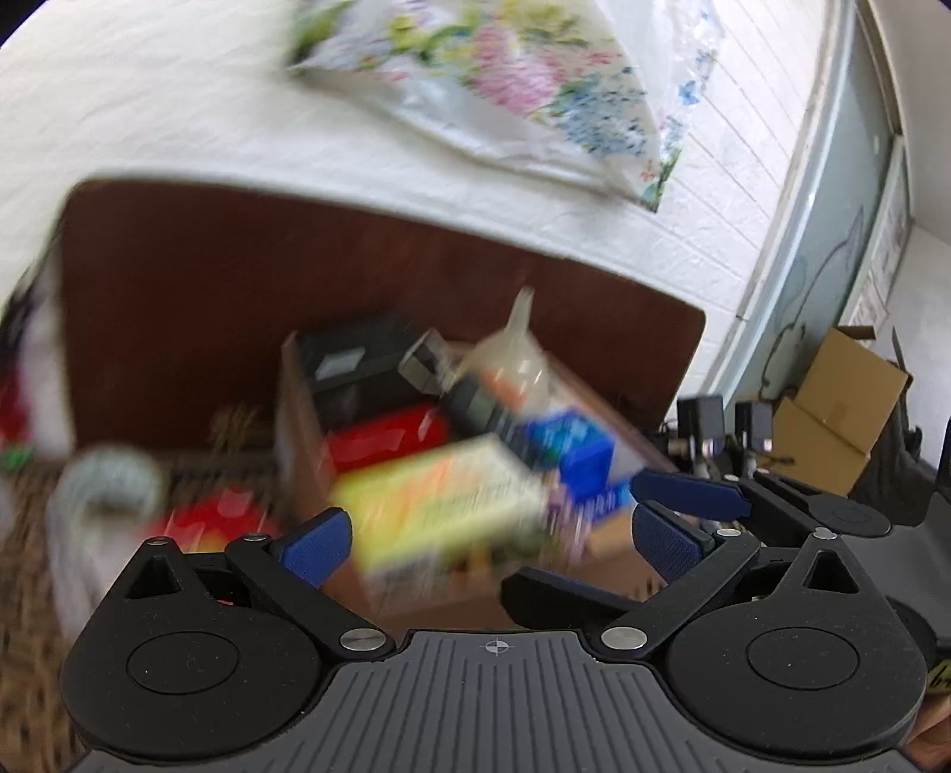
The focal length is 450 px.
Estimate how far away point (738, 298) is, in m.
0.802
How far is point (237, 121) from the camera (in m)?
0.254
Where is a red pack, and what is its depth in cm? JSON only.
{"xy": [387, 440], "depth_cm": 29.6}
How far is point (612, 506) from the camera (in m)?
0.339
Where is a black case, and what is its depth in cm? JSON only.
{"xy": [351, 363], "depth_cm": 29.8}
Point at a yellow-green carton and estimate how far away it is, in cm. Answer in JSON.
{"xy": [446, 506], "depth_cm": 24.5}
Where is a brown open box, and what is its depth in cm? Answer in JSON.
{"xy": [298, 417], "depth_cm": 29.2}
